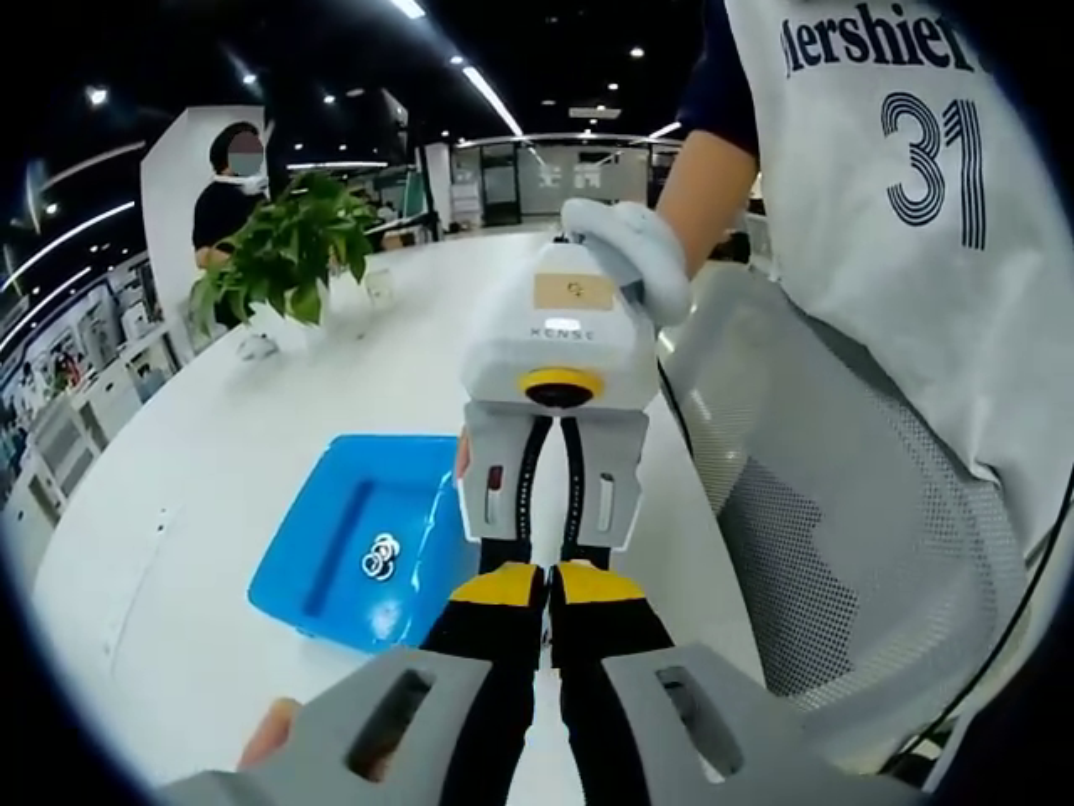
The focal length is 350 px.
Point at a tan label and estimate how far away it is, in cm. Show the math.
Location: (576, 293)
Edges: (534, 292), (613, 292)
Span in pixels = 613 − 534 = 79 px
Actual span ≈ 2.5 cm
Depth = focal length × actual span ÷ span in pixels = 350 × 2.5 ÷ 79 = 11.1 cm
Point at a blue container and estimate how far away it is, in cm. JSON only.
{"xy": [371, 487], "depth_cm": 28.7}
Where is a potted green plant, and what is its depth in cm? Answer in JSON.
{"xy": [304, 235], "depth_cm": 42.7}
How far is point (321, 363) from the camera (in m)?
0.518
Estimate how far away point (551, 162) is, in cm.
490.7
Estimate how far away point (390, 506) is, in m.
0.270
